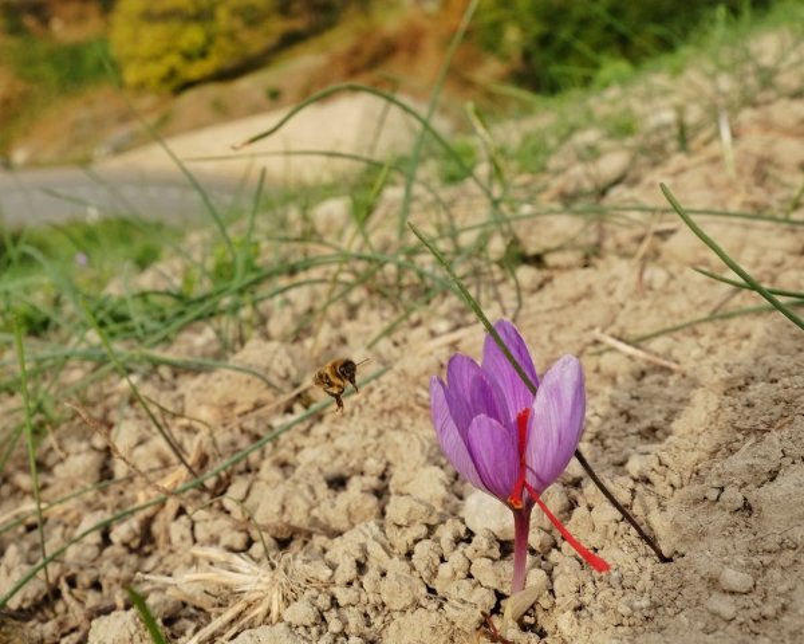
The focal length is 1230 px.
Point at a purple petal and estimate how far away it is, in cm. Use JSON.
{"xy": [556, 421], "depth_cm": 28.0}
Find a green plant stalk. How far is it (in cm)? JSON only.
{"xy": [533, 389], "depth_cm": 28.7}
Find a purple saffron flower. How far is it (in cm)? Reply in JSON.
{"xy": [511, 430], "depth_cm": 29.6}
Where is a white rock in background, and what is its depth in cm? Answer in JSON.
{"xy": [488, 515], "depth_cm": 33.4}
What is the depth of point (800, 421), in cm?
33.0
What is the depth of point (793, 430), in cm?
32.8
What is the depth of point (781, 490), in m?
0.307
